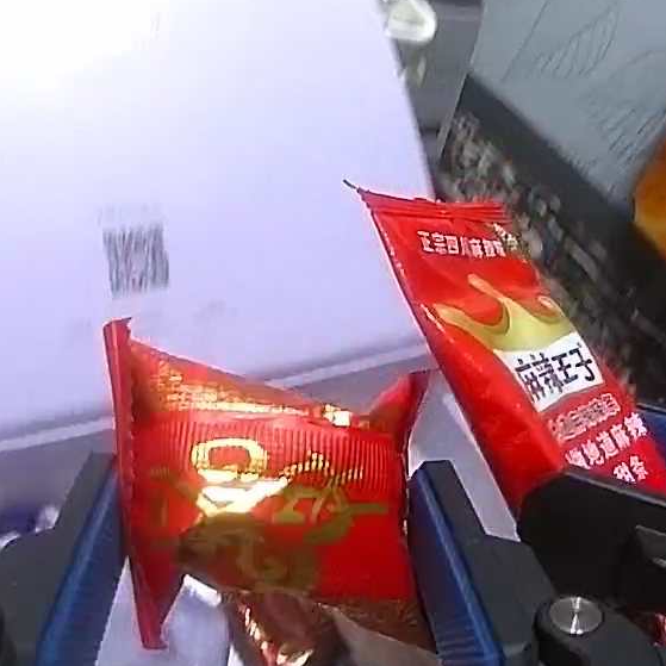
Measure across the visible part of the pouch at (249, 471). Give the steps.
Real size ≈ 4.4 cm
Opposite edges: (122, 484), (405, 456)
Size in pixels = √((405 − 122)² + (484 − 456)²) = 284 px
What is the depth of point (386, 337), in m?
0.244
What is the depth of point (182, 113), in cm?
22.9
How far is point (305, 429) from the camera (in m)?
0.106
